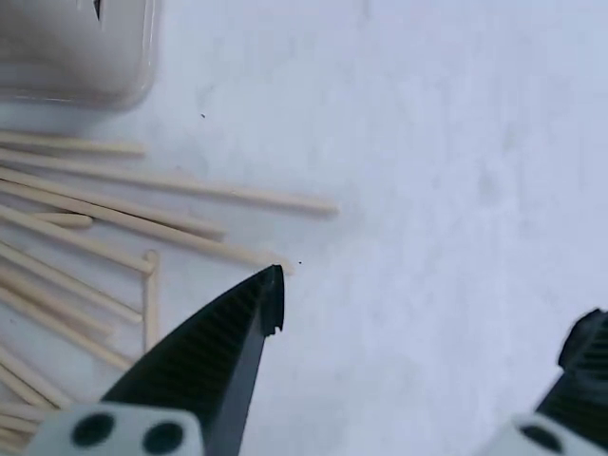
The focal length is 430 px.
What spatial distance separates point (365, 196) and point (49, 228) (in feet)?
0.470

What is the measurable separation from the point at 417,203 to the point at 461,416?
9.6 centimetres

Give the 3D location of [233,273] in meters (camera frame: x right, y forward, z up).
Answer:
(-0.030, 0.197, -0.024)

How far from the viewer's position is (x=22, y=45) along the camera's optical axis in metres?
0.137

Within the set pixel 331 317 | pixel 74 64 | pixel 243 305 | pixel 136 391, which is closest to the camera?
pixel 136 391

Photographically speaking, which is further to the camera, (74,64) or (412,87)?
(412,87)

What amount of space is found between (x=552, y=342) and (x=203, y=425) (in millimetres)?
174

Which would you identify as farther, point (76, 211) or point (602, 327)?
point (76, 211)

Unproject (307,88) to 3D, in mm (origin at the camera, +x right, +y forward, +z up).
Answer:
(4, 197, 60)

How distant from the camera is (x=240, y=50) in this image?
198mm

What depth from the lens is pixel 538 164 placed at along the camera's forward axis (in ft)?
0.634

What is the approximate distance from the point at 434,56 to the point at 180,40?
0.379 ft

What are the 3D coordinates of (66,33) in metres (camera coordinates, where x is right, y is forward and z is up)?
(-0.074, 0.138, 0.060)

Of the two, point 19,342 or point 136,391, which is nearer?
point 136,391

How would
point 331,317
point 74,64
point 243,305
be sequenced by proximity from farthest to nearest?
point 331,317
point 74,64
point 243,305

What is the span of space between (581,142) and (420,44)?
0.084m

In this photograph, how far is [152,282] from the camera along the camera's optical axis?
0.644 ft

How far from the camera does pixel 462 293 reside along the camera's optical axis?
193 mm

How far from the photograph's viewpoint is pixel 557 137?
0.634 feet

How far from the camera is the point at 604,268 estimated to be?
0.191 metres

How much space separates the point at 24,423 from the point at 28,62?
15.7 cm

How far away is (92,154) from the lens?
0.649 ft

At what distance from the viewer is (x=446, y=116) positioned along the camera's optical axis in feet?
0.639
